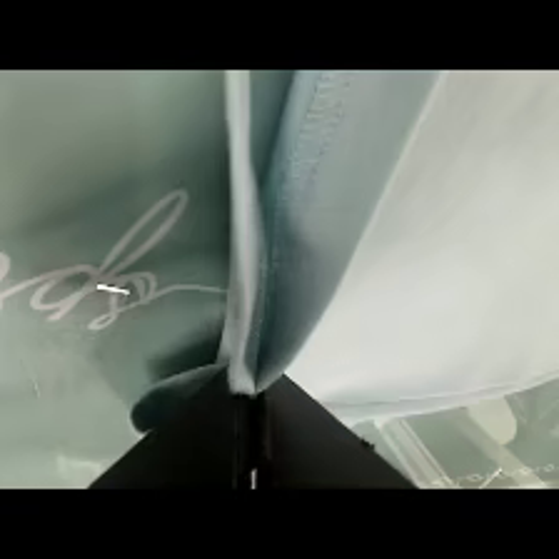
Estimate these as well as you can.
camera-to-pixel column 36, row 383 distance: 164 mm
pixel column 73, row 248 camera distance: 139 mm
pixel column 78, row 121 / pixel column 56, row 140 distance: 6 mm
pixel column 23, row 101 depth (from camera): 112 mm
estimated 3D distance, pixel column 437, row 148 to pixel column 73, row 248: 100 mm
